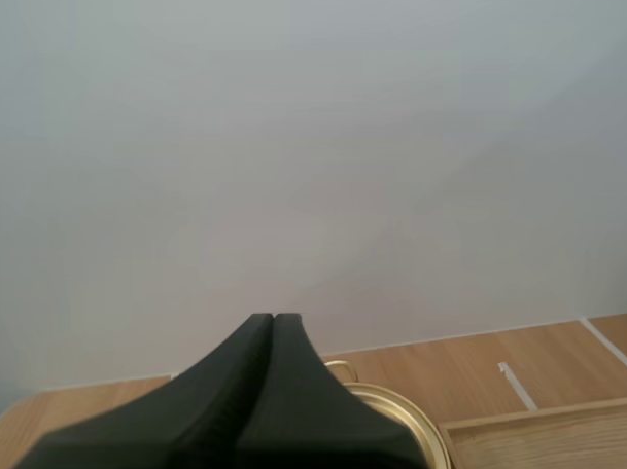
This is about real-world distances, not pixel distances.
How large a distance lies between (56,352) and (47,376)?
0.050 metres

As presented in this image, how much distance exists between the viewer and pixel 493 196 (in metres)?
0.488

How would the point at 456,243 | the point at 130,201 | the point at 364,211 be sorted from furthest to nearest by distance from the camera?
the point at 456,243 > the point at 364,211 > the point at 130,201

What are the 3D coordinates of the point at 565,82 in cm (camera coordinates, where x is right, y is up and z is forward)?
(27.6, 16.7, 42.9)

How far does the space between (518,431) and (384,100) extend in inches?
15.72

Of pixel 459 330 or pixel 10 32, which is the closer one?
pixel 10 32

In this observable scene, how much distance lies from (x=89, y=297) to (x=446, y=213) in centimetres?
45.0

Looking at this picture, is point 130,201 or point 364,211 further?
point 364,211

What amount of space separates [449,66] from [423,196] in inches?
5.78

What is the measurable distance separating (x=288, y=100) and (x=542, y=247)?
0.391m

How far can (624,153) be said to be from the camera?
18.92 inches

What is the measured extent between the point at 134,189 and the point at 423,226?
0.338 m

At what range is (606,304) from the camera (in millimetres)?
605

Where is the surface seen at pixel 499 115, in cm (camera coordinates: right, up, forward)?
(20.7, 13.2, 43.8)

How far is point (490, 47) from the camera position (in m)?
0.402

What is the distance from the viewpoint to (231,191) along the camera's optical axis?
444 millimetres

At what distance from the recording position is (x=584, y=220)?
522mm

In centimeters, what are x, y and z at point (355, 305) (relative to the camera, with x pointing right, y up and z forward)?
(5.7, -9.7, 54.7)

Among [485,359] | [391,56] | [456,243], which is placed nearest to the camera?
[391,56]

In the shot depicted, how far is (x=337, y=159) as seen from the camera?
441 mm

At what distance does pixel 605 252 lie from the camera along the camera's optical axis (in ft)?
1.816

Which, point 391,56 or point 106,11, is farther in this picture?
point 391,56

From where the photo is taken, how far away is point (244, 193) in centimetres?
44.7
